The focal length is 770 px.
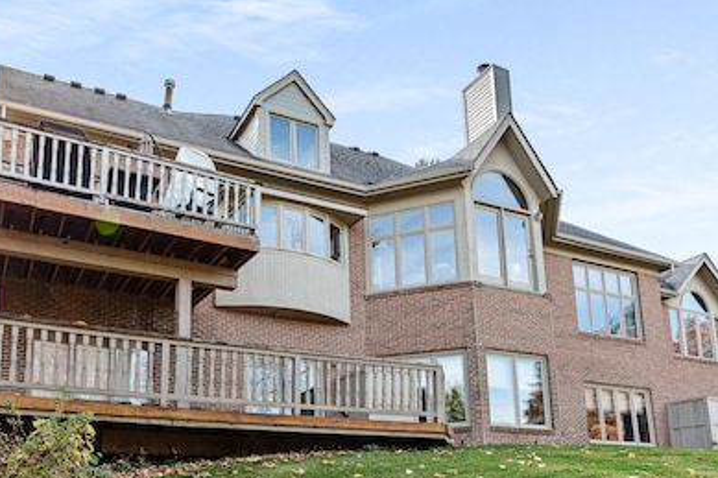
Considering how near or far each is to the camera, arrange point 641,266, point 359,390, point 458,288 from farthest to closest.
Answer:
point 641,266 > point 458,288 > point 359,390

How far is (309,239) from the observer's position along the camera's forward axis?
621 inches

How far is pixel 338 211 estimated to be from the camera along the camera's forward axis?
16398mm

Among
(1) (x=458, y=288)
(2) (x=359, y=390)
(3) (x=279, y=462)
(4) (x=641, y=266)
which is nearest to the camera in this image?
(3) (x=279, y=462)

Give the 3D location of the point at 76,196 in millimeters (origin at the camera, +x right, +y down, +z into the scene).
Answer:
(-4404, -664, 11740)

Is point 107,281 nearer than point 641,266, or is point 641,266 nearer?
point 107,281

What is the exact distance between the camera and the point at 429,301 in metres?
16.3

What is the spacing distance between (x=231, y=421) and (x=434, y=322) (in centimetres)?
631

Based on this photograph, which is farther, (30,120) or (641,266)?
(641,266)

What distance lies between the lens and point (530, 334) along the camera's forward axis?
16708mm

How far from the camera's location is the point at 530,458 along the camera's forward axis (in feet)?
37.6

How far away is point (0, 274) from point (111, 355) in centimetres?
337

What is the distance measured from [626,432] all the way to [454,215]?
7.17 meters

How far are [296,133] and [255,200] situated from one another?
4.94 meters

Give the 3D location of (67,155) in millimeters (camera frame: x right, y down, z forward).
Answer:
(-4183, -1191, 10826)

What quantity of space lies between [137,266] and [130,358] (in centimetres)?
173

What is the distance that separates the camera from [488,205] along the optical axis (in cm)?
1718

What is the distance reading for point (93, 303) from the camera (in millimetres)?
13108

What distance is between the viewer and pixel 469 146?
17.6 m

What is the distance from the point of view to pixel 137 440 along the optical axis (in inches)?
416

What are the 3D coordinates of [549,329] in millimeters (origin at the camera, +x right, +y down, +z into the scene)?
(4169, 2009, 17124)

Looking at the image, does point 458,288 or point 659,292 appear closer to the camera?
point 458,288

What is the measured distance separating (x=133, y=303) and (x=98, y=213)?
3.37 m
